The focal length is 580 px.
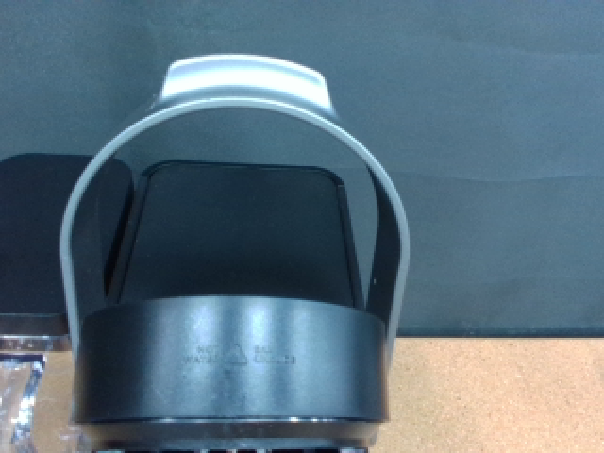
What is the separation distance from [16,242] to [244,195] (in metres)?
0.118

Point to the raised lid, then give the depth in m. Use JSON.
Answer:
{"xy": [231, 369], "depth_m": 0.157}

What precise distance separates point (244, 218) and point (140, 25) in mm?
209

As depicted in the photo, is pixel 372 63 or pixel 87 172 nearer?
pixel 87 172

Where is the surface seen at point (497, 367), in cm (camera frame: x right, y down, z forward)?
(20.2, 15.4, 63.2)

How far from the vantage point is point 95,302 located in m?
0.225

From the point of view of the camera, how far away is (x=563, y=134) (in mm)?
545

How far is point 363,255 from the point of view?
1.983 ft

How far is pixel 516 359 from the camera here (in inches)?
25.31

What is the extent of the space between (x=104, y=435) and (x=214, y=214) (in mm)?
163

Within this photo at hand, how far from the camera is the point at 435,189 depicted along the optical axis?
0.563 m

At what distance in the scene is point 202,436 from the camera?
6.07 inches

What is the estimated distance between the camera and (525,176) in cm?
56.6

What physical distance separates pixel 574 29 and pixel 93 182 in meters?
0.439

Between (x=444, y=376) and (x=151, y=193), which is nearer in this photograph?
(x=151, y=193)

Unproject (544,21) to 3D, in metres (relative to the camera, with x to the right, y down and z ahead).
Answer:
(0.191, -0.168, 0.478)

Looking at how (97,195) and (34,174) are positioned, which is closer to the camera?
(97,195)

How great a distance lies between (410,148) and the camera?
1.761 feet
